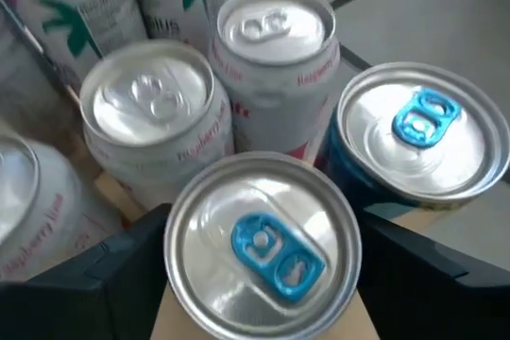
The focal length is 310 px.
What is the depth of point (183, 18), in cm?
17.4
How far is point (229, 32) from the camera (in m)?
0.138
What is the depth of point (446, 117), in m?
0.104
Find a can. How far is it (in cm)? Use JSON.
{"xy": [264, 248], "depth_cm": 7.9}
